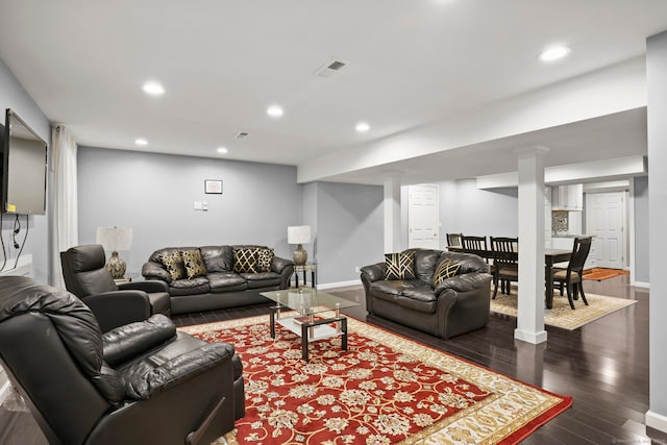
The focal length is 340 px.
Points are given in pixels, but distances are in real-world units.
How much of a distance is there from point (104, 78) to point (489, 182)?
789 centimetres

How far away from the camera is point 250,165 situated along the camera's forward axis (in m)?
6.55

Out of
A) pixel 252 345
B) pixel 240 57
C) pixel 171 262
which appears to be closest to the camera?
pixel 240 57

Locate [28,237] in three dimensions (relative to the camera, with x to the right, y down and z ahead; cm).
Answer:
(-275, 13, 309)

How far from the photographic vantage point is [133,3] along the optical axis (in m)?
1.86

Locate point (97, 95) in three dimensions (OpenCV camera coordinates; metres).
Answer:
(-2.21, -1.19, 3.20)

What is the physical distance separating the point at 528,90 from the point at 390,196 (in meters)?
2.96

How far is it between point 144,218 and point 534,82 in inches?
221

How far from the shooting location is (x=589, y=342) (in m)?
3.64

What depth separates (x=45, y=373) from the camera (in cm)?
126

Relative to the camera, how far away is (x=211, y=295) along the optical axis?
494 centimetres

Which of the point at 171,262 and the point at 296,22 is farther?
the point at 171,262

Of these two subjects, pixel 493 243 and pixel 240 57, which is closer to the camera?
pixel 240 57

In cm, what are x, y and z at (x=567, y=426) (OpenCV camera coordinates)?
(145, 127, 212)

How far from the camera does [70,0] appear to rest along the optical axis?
184 centimetres

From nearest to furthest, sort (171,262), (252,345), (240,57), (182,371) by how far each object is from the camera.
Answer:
(182,371) → (240,57) → (252,345) → (171,262)

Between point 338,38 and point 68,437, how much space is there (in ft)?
8.10

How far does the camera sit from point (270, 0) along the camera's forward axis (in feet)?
6.03

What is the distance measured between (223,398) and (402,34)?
2439mm

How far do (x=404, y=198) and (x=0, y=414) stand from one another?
7081 mm

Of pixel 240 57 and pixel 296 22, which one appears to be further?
pixel 240 57

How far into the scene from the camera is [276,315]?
164 inches

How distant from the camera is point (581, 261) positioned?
5.08m
